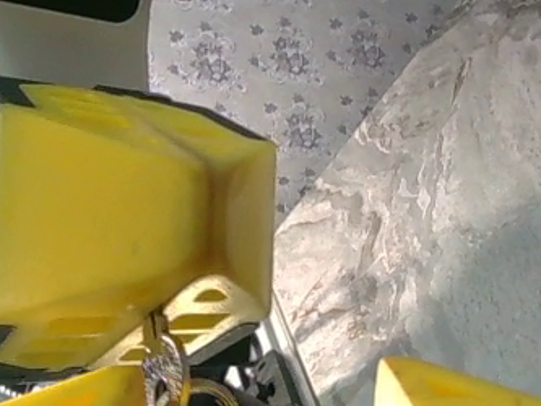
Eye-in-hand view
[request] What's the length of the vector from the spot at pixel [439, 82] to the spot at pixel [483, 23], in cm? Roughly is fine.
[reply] 7
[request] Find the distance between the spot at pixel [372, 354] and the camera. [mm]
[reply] 451
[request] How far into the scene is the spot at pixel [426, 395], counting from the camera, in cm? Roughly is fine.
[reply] 8
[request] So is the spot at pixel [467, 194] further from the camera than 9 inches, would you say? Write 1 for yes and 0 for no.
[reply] 1
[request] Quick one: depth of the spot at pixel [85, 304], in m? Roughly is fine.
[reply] 0.08
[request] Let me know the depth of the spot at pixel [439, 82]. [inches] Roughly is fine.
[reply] 23
